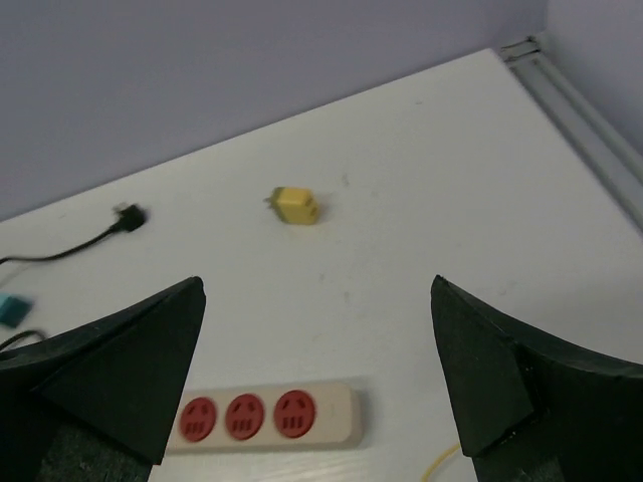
Considering the location of the yellow plug at pixel (295, 206), what displacement along the camera's left/right, up/down and forward/back would the power strip at pixel (311, 416) need to reach it? Use millimeters.
Answer: left: 23, up: 174, forward: 132
The yellow plug wider than 100 millimetres? Write 1 for yes and 0 for no.
Answer: 0
